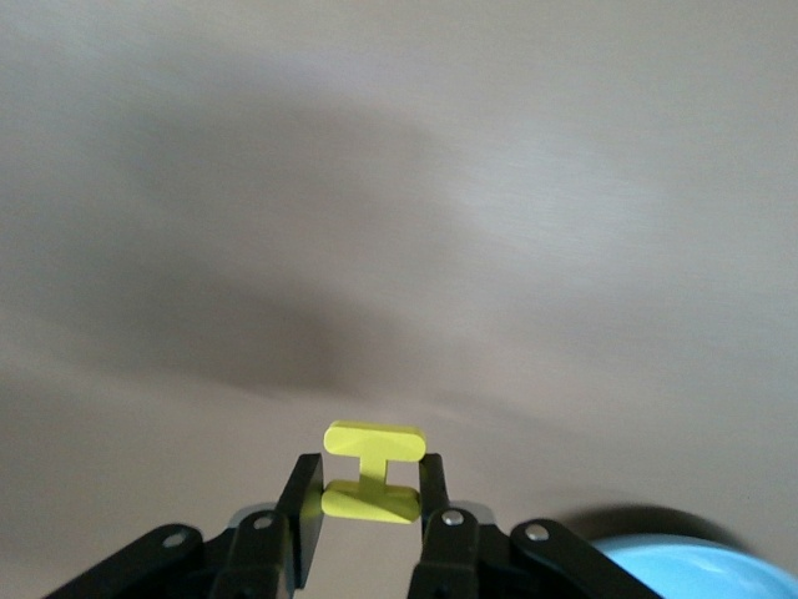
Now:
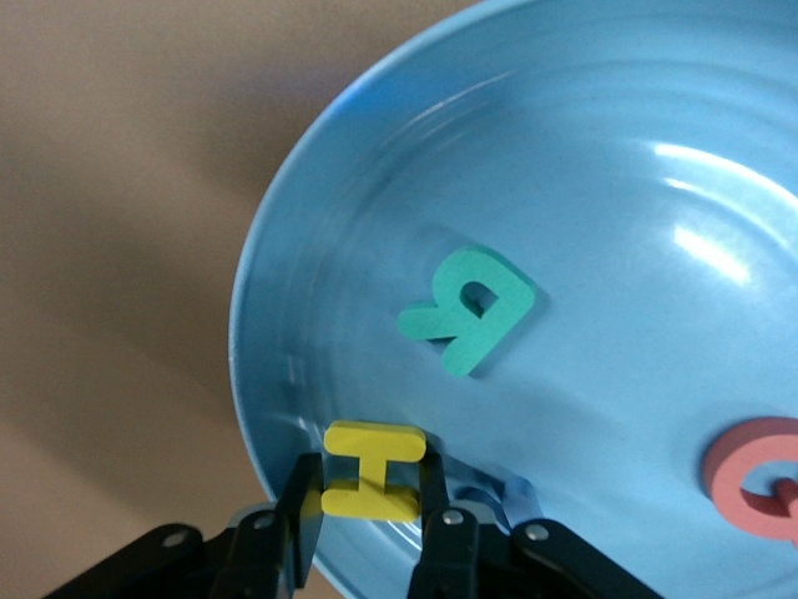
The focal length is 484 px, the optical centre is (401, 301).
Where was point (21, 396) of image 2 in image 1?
out of view
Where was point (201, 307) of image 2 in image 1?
out of view
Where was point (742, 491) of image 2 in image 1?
out of view
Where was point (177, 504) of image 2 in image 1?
out of view
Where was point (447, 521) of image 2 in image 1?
on the gripper
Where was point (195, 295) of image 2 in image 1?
out of view
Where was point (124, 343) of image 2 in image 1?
out of view
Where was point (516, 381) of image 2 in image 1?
out of view
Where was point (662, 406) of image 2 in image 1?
out of view
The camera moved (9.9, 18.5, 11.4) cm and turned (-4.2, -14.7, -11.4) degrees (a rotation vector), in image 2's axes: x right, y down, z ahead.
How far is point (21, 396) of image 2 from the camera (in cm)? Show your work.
Match in image 1: out of view, so can't triangulate
Depth ≈ 21.0 cm
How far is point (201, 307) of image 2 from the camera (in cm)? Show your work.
Match in image 1: out of view, so can't triangulate
Depth ≈ 16.7 cm
